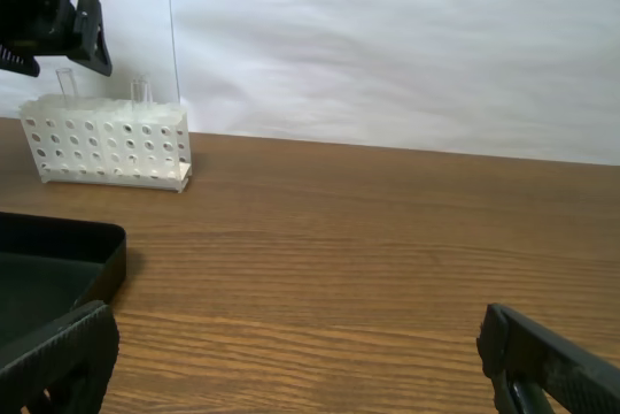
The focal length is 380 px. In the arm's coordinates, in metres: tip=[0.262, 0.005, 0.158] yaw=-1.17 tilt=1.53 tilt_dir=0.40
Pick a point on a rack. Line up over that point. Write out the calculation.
Rack: pixel (109, 150)
Where the gripper would land: below the image
Gap right in the image ≈ -0.225 m
Gap up in the image ≈ 0.346 m
Image right, in the arm's axes = (cos(yaw), sin(yaw)) = (cos(-1.17), sin(-1.17)) = (0.390, -0.921)
Image up, in the arm's axes = (-sin(yaw), cos(yaw)) = (0.921, 0.390)
Move = gap right × image right + gap up × image up = -0.225 × (0.390, -0.921) + 0.346 × (0.921, 0.390) = (0.231, 0.342) m
Goal = tip + move = (0.262, 0.005) + (0.231, 0.342) = (0.493, 0.347) m
Distance to move = √(0.231² + 0.342²) = 0.413 m
Lined up to begin with (within 0.02 m)? 0.413 ≥ 0.02, so no
